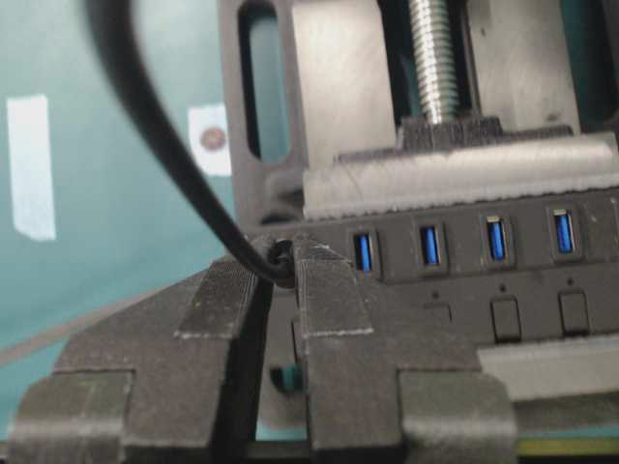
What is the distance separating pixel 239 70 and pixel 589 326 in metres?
0.163

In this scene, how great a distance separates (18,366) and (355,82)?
178 millimetres

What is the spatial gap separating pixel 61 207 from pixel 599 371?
21.4 centimetres

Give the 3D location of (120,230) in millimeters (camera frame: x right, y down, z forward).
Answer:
(-77, -4, 263)

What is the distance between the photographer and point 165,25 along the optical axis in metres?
0.270

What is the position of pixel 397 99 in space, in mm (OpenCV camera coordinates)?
(37, -57, 254)

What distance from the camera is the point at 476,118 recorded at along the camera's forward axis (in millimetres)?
208

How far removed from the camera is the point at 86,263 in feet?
0.861

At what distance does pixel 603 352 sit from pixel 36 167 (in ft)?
0.752

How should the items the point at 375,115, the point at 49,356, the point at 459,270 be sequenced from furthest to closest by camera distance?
1. the point at 49,356
2. the point at 375,115
3. the point at 459,270

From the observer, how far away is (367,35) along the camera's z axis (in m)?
0.233

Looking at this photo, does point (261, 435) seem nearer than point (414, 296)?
No

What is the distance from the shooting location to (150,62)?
0.882ft

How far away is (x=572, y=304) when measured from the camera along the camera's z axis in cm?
19.3

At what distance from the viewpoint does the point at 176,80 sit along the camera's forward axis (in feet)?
0.877

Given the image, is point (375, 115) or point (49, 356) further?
point (49, 356)

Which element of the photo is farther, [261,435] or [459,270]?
[261,435]

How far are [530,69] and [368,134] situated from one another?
63 millimetres

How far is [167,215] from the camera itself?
0.859 ft

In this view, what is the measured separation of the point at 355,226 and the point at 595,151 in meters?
0.079

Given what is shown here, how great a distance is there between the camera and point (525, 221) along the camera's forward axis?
0.644 feet

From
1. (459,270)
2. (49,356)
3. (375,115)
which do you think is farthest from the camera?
(49,356)

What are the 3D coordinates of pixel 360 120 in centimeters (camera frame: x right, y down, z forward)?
(2.0, -4.4, 23.0)
